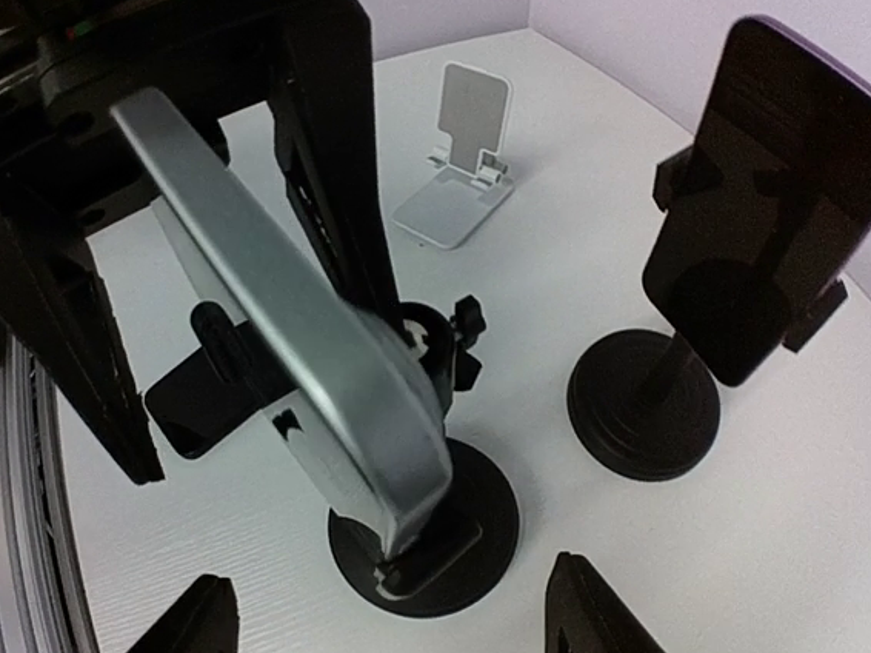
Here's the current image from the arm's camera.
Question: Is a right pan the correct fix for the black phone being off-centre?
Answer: yes

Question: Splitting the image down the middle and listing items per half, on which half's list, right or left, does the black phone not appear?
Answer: left

